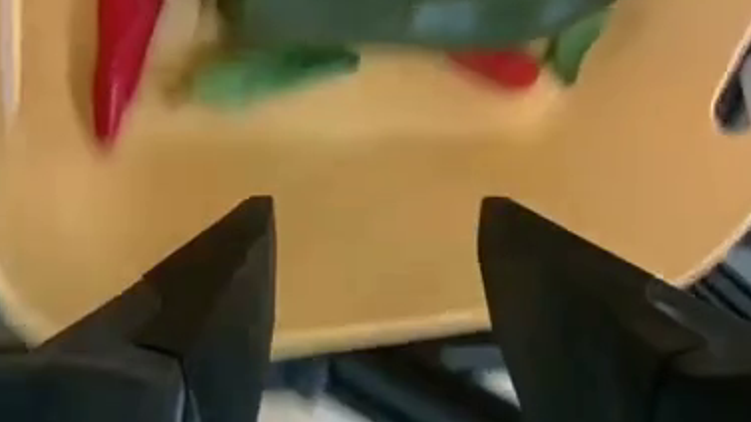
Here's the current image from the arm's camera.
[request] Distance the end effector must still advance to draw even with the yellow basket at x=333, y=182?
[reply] 0.088m.
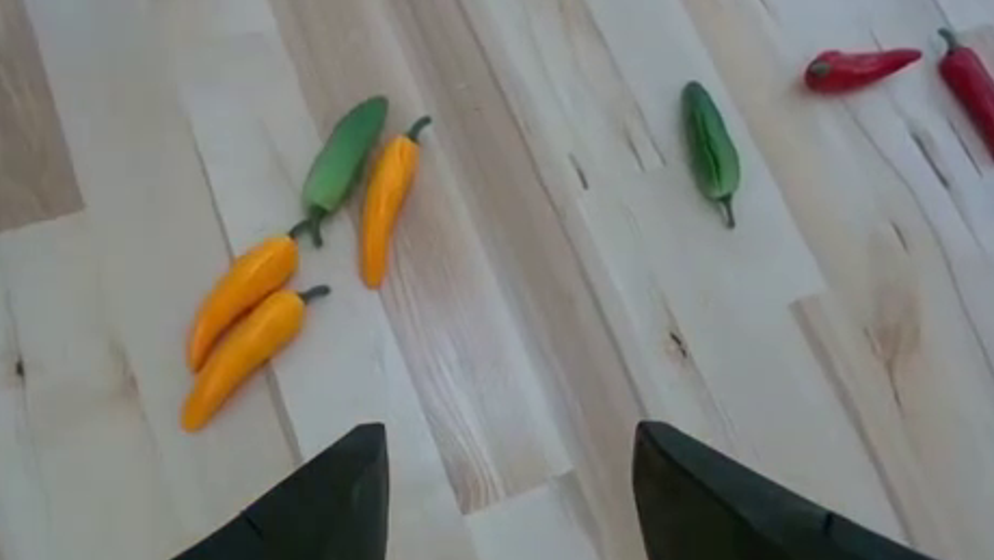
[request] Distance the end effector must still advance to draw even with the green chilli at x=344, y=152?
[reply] 0.166m.
